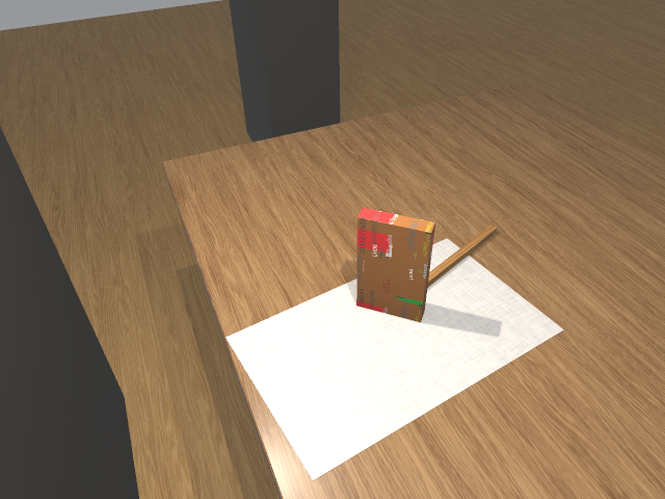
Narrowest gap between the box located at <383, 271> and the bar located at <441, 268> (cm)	4
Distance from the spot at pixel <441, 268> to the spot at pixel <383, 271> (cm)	15
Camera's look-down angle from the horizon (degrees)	40
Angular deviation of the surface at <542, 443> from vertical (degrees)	90
